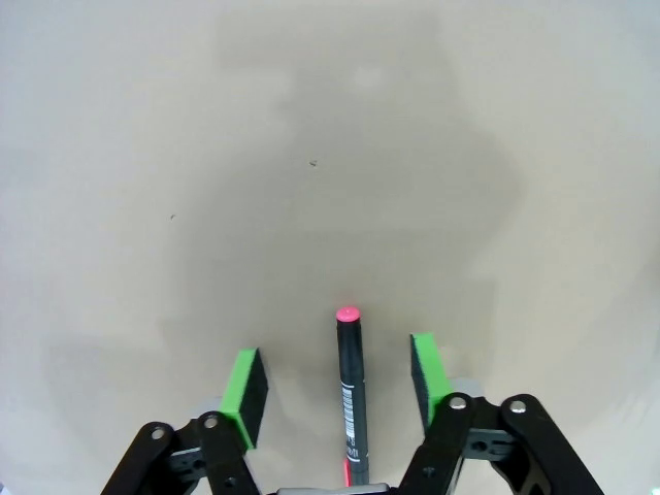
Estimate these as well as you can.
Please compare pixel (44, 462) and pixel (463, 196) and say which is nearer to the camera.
Pixel (463, 196)

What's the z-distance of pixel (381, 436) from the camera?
17.8cm

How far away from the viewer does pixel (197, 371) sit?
15.9cm

